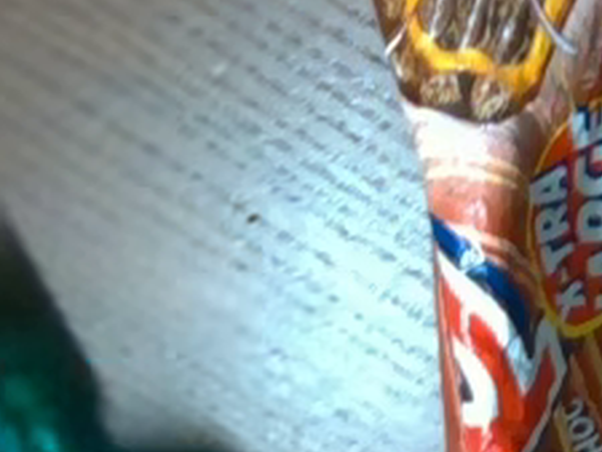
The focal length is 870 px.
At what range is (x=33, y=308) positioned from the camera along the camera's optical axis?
0.159 meters

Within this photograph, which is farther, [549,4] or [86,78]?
[86,78]

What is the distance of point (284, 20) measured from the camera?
0.120 meters

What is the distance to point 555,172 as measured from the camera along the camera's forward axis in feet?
0.281

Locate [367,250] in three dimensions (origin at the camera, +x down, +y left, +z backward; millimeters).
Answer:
(4, -10, -128)

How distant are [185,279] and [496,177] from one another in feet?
0.240

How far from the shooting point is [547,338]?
0.294ft

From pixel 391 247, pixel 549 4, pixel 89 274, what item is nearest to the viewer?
pixel 549 4

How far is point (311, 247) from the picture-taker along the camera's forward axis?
13.2 centimetres

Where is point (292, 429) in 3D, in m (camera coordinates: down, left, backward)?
(0.034, 0.001, -0.147)

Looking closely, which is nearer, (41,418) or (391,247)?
(391,247)

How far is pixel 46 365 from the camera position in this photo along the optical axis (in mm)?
163

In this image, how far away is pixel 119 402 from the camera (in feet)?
0.525

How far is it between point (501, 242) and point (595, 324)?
2.2 cm

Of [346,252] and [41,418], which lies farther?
[41,418]

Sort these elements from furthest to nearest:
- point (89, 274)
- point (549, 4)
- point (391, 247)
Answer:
1. point (89, 274)
2. point (391, 247)
3. point (549, 4)

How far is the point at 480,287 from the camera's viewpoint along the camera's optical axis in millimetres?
84

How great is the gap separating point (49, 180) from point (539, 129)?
0.088 meters

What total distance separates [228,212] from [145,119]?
1.7 centimetres

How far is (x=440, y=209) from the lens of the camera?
8.4cm

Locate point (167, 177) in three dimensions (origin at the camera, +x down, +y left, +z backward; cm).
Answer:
(-0.7, 1.8, -13.7)

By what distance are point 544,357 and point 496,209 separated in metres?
0.019

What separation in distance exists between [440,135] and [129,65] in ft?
0.205
